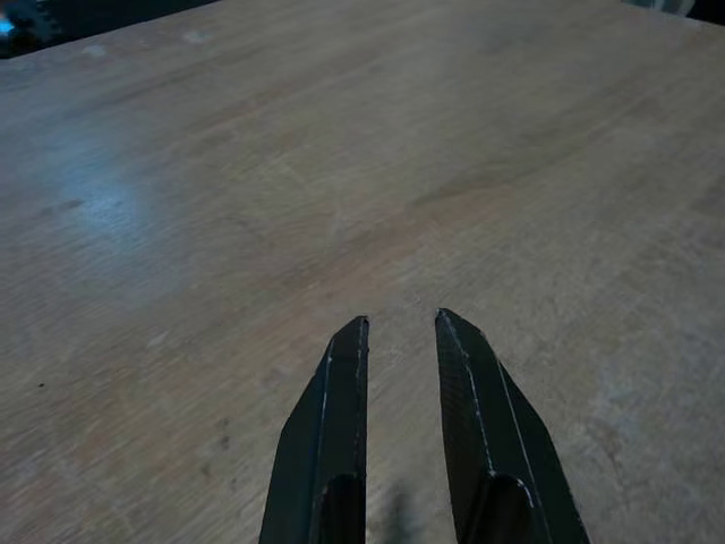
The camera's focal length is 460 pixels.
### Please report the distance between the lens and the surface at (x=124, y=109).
About 327 mm

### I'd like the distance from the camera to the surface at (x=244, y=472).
About 155 mm

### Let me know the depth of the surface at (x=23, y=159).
About 285 mm

